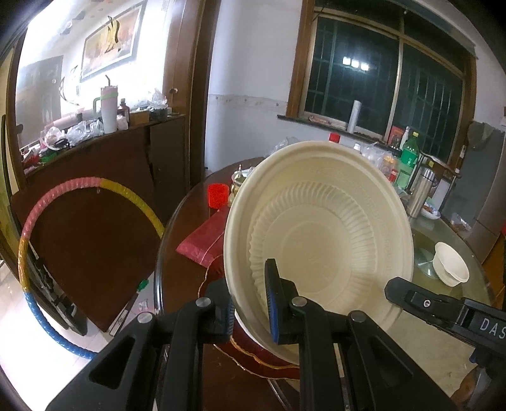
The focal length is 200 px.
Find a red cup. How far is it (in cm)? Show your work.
Position in the image: (217, 192)
Endpoints: (207, 196), (228, 196)
Span in the image = 228 - 207 = 21 px
Physical span ≈ 5.0 cm
Depth = focal length · physical span / span in the image = 200 · 5.0 / 21 = 47.6 cm
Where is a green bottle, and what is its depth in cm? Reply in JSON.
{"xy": [410, 149], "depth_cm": 68.8}
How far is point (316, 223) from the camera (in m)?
0.143
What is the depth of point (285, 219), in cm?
13.4
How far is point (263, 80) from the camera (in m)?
1.399
